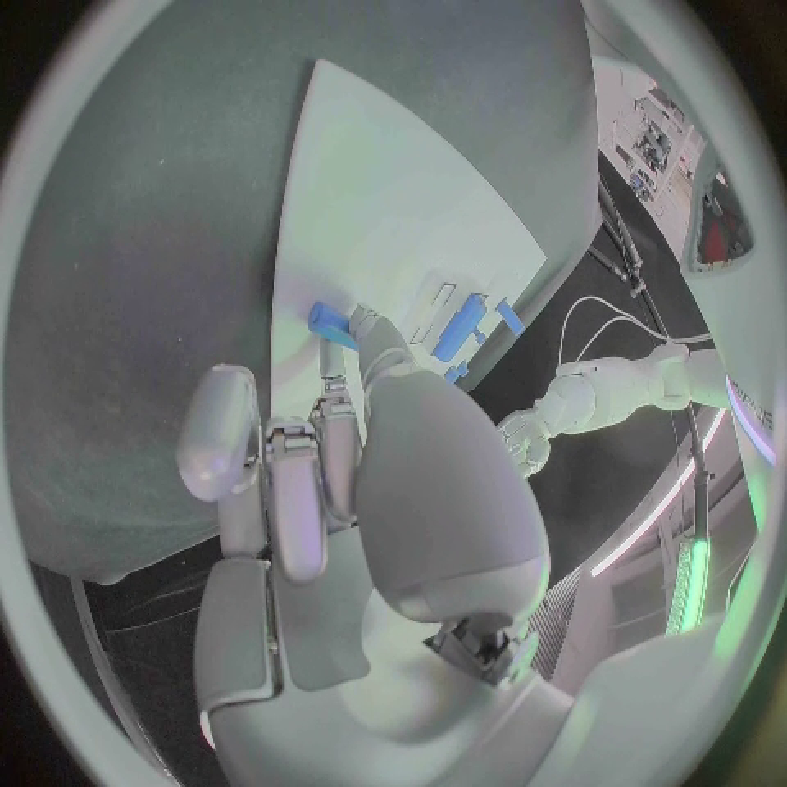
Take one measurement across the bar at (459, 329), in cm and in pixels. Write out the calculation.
Actual span ~ 6.5 cm
Opposite edges: (438, 358), (484, 297)
Apparent span = sqrt((484 - 438)**2 + (358 - 297)**2) = 76 px
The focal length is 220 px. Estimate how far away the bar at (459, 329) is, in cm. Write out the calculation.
Distance = focal length * actual span / apparent span = 220 * 6.5 / 76 = 18.8 cm
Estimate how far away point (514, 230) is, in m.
0.173
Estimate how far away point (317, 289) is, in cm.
10.8
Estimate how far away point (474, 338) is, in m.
0.318
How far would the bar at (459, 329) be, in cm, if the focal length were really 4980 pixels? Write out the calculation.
Distance = focal length * actual span / apparent span = 4980 * 6.5 / 76 = 425.9 cm
